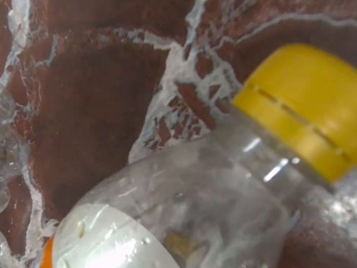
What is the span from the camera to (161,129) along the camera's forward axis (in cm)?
11.1

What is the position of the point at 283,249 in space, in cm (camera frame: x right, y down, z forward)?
(3.7, 4.0, 10.8)

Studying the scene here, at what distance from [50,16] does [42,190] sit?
7.7 cm

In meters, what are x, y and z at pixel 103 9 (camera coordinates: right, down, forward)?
(-0.031, -0.048, 0.110)

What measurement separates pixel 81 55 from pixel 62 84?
0.60 inches

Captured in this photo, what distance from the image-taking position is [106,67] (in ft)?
0.368

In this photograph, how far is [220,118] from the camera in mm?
108

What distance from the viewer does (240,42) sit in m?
0.105

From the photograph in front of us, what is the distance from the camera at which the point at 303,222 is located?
107 mm

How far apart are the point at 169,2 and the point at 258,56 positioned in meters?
0.037

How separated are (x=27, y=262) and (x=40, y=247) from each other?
15mm

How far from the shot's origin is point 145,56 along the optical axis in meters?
0.110

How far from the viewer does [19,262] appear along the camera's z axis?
0.128 meters

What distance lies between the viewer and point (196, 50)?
107 millimetres

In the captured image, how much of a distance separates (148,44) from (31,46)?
0.057m

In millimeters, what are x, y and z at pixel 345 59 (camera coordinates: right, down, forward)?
(48, -20, 102)

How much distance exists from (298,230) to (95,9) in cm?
11.1

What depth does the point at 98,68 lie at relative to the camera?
11.3 cm
